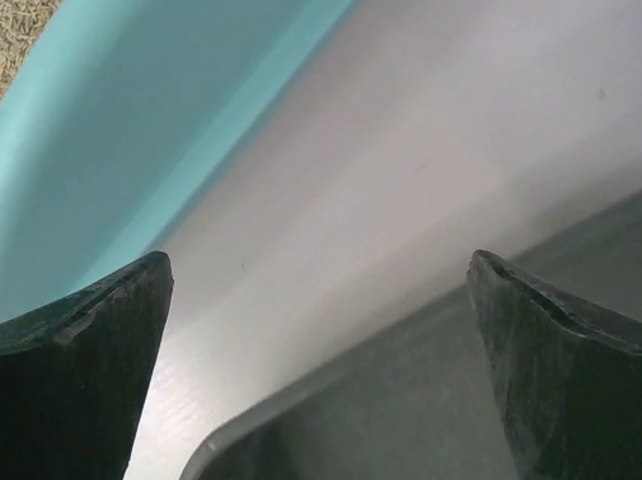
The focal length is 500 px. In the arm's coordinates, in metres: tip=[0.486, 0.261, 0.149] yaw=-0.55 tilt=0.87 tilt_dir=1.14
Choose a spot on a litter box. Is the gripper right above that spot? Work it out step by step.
Litter box: at (146, 71)
Where the gripper would land: (351, 227)
Offset right in the picture ≈ -0.051 m
Offset up in the picture ≈ 0.057 m
Picture right, in the arm's axes = (cos(yaw), sin(yaw)) = (cos(-0.55), sin(-0.55)) = (0.853, -0.523)
Picture up, in the arm's axes = (-sin(yaw), cos(yaw)) = (0.523, 0.853)
Move = offset right × picture right + offset up × picture up = -0.051 × (0.853, -0.523) + 0.057 × (0.523, 0.853) = (-0.014, 0.075) m
New position = tip + move = (0.486, 0.261) + (-0.014, 0.075) = (0.472, 0.336) m
Length of the move = √((-0.014)² + 0.075²) = 0.076 m
Lined up (within 0.02 m)? 0.076 ≥ 0.02, so no
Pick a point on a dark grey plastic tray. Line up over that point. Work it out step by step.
Dark grey plastic tray: at (392, 427)
Where the gripper would land: (351, 227)
Offset right in the picture ≈ 0.022 m
Offset up in the picture ≈ -0.113 m
Picture right, in the arm's axes = (cos(yaw), sin(yaw)) = (cos(-0.55), sin(-0.55)) = (0.853, -0.523)
Picture up, in the arm's axes = (-sin(yaw), cos(yaw)) = (0.523, 0.853)
Move = offset right × picture right + offset up × picture up = 0.022 × (0.853, -0.523) + (-0.113) × (0.523, 0.853) = (-0.040, -0.108) m
New position = tip + move = (0.486, 0.261) + (-0.040, -0.108) = (0.446, 0.153) m
Length of the move = √((-0.040)² + (-0.108)²) = 0.115 m
Lined up already (within 0.02 m)? 0.115 ≥ 0.02, so no
